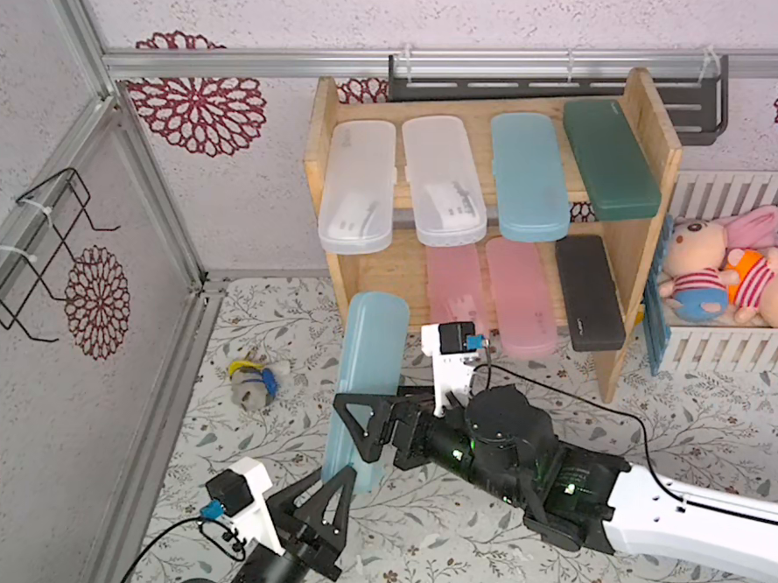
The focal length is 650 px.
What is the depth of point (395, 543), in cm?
90.8
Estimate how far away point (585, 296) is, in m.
0.892
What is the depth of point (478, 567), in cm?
89.1
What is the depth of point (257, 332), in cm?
115.6
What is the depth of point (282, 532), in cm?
61.2
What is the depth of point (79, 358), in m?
0.933
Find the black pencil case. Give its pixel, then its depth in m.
(592, 303), 0.896 m
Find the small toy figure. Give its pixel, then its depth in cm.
(253, 387), 101.8 cm
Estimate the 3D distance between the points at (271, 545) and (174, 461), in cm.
47.3
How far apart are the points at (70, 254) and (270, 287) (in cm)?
40.1
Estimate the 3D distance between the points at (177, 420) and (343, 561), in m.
0.383
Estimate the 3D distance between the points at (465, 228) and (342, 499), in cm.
30.6
